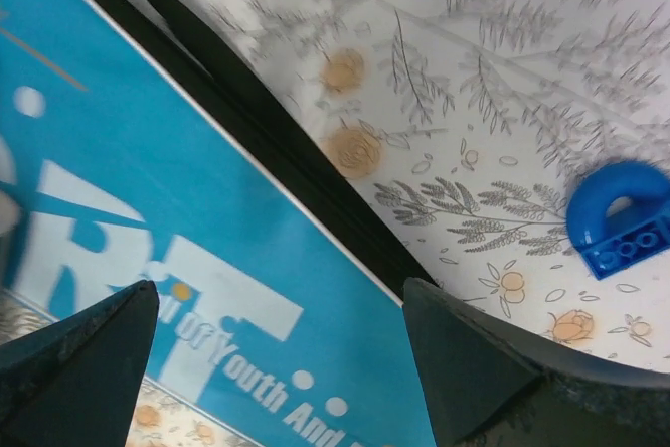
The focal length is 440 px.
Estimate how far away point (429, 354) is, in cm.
12.4
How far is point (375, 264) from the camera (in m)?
0.215
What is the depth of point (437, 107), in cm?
20.4
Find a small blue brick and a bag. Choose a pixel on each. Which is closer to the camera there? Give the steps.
Small blue brick: pixel (631, 228), depth ~ 18.2 cm
Bag: pixel (183, 248), depth ~ 24.6 cm
Depths: 18.2 < 24.6
Closer to the camera: small blue brick
